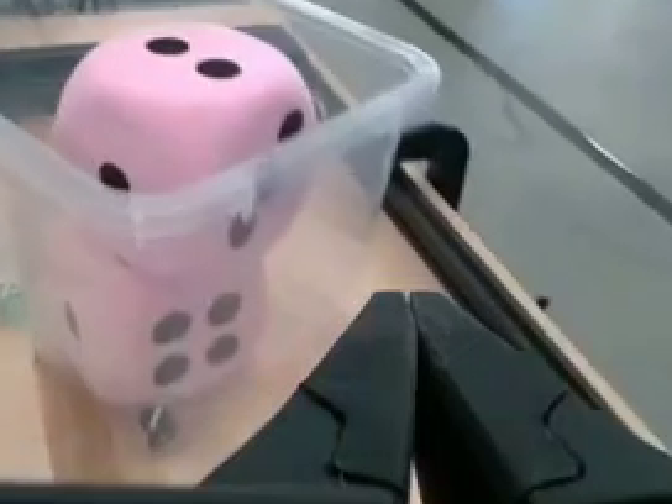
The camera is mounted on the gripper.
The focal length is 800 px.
Which has the larger distance to the camera, the surface at (646, 275) or the surface at (453, 396)?
I think the surface at (646, 275).
Which has the larger distance to the camera, the surface at (567, 129) or the surface at (651, 297)?
I think the surface at (567, 129).
Which has the larger distance to the camera, the surface at (643, 473) or the surface at (354, 6)?
I think the surface at (354, 6).
Could you estimate how far the surface at (663, 144) is from the camera (cm)?
About 244 cm.
